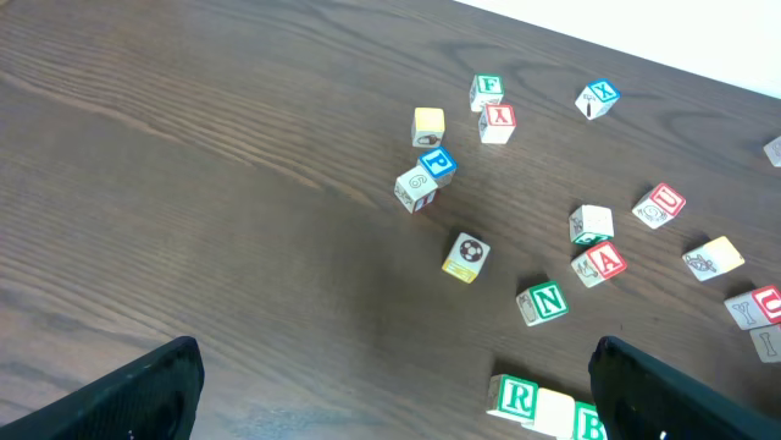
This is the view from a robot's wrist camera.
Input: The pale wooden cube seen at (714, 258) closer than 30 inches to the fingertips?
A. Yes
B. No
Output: A.
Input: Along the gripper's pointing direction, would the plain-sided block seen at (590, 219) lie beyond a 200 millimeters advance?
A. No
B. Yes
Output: B.
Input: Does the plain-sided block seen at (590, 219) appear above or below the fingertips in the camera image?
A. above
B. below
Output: A.
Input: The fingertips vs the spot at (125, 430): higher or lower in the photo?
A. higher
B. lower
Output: A.
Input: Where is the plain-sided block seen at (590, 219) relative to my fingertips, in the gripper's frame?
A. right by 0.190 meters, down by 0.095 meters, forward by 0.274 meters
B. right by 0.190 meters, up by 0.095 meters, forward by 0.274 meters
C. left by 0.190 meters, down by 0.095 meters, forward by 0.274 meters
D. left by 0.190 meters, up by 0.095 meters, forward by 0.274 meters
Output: A.
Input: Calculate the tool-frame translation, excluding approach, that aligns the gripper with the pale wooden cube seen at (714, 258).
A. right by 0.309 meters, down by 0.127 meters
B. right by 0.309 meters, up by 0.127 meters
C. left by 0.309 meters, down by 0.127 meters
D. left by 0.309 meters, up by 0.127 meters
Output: A.
